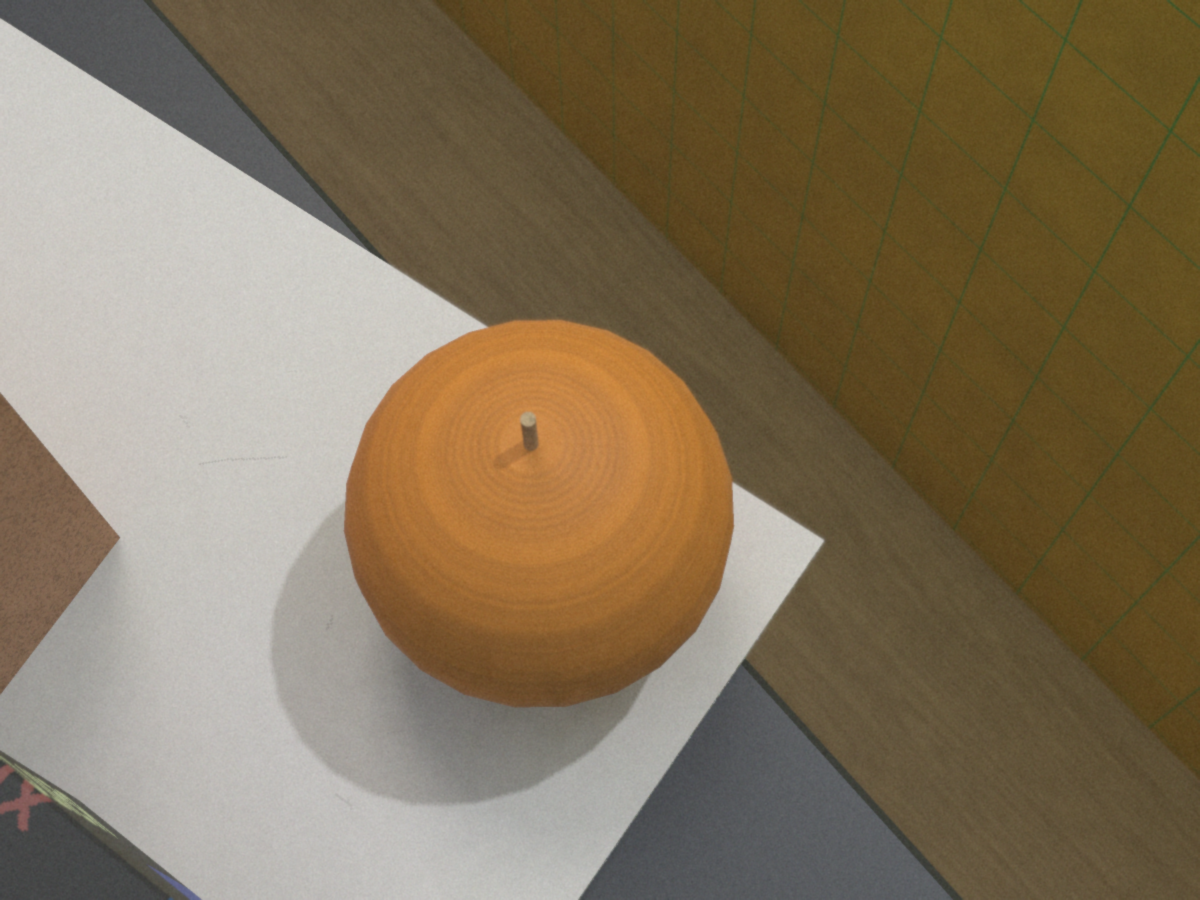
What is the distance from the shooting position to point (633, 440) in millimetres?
276

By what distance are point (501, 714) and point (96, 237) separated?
13.9 cm

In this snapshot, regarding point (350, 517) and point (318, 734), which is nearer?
point (350, 517)

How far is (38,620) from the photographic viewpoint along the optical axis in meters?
0.322

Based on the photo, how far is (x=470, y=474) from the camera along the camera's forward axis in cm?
27.1

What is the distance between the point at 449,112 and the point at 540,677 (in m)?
0.952

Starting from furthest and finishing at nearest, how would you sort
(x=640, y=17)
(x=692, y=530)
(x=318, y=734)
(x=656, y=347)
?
(x=656, y=347) > (x=640, y=17) > (x=318, y=734) > (x=692, y=530)

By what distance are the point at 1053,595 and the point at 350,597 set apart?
29.32 inches

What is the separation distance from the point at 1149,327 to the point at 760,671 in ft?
1.230

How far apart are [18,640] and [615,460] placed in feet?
0.419

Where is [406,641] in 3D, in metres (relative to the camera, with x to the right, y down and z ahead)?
(-0.033, 0.033, 0.286)

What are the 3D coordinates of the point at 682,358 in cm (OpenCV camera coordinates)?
(5.5, -6.1, 110.9)

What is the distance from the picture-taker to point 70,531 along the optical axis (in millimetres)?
315

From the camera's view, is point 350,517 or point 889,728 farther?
point 889,728

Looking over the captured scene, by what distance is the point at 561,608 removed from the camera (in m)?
0.271

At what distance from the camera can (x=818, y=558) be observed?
3.458 feet

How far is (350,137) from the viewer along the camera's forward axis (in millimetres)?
1178

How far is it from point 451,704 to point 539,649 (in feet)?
0.174

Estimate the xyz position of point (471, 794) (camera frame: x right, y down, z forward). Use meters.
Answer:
(-0.024, 0.065, 0.315)

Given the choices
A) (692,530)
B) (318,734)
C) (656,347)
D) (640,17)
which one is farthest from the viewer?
(656,347)

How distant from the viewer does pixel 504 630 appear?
272 mm

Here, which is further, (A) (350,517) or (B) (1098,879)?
(B) (1098,879)

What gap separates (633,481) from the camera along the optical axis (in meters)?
0.273
